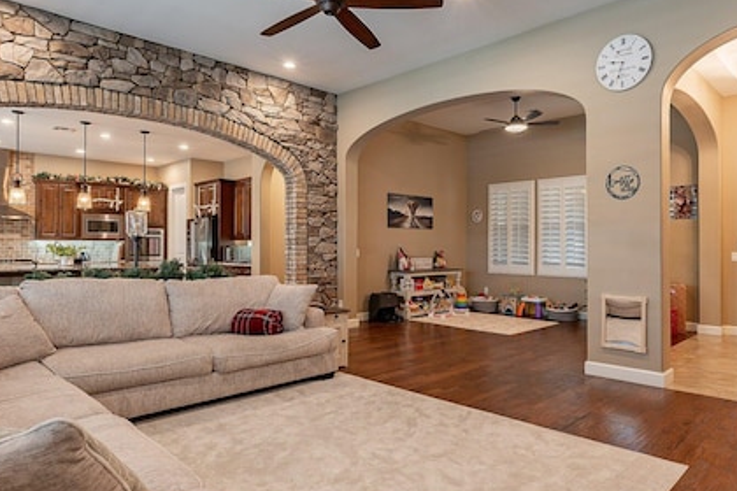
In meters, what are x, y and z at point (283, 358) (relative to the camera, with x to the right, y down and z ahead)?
(-0.66, 0.89, 4.00)

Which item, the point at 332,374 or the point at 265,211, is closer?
the point at 332,374

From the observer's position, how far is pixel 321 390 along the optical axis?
160 inches

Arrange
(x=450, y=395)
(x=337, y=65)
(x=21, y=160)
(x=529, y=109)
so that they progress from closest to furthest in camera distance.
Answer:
(x=450, y=395) → (x=337, y=65) → (x=529, y=109) → (x=21, y=160)

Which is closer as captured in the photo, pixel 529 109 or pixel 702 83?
pixel 702 83

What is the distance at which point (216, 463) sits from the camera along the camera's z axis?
278cm

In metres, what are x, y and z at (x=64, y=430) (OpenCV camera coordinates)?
(-0.57, 0.35, 0.98)

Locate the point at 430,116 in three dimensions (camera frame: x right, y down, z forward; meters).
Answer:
(1.02, -2.07, 7.98)

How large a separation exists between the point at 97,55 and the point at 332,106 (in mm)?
2934

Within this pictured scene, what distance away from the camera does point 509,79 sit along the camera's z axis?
4.99 meters

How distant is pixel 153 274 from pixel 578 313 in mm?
5816

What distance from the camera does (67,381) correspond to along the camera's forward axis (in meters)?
3.00

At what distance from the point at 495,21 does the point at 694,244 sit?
4045mm

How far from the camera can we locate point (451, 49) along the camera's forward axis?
5353 millimetres

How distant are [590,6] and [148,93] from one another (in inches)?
174

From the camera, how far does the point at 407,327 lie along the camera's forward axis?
703cm

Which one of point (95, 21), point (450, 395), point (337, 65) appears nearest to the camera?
point (450, 395)

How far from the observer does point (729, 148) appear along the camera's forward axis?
612 centimetres

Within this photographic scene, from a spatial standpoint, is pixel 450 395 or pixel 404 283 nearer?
pixel 450 395

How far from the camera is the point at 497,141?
8.83 metres

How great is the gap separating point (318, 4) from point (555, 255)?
5.98 meters

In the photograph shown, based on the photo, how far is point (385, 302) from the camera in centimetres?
746

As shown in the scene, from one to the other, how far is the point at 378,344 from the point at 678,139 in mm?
4806
